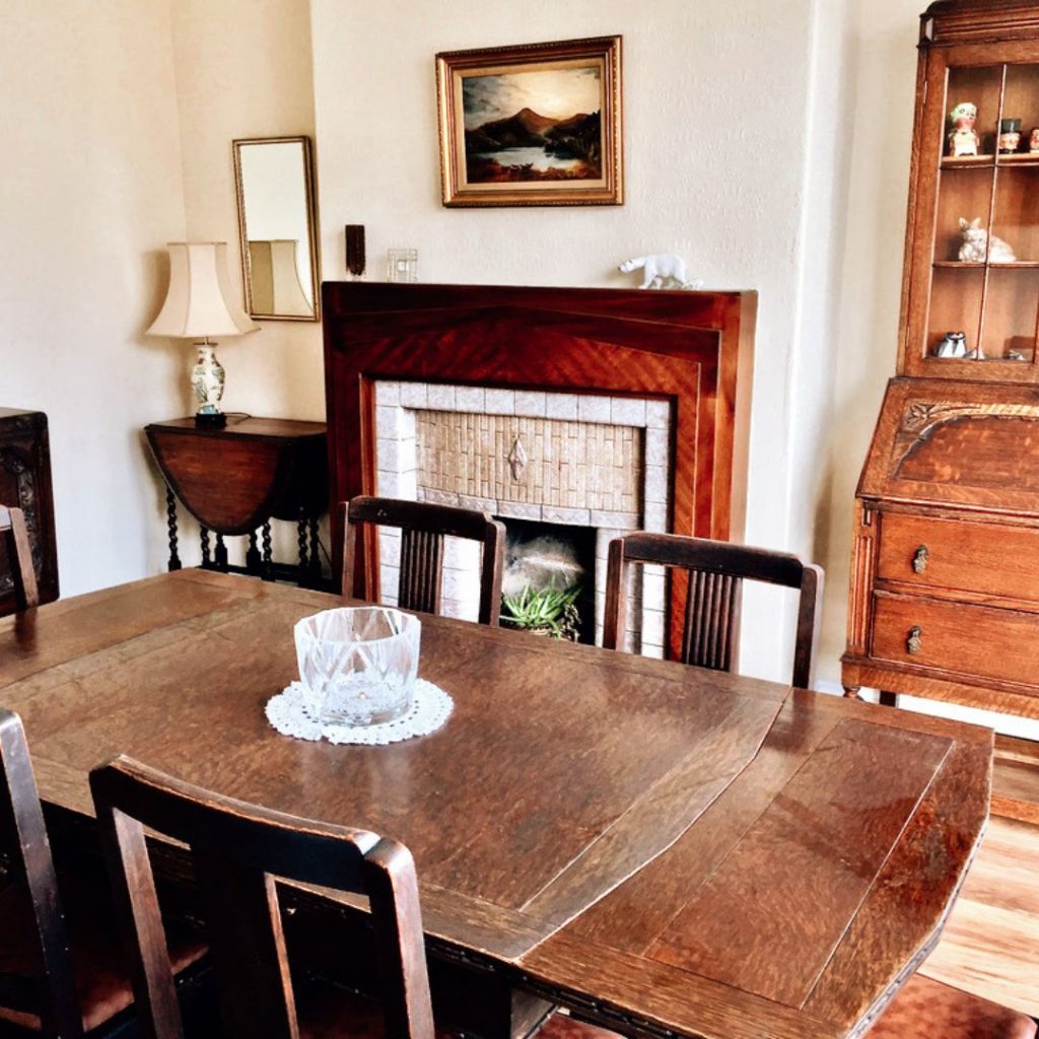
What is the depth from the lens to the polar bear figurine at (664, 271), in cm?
320.7
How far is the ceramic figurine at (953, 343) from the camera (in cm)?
309.2
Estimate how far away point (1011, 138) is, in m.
2.96
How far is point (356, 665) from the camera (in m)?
1.60
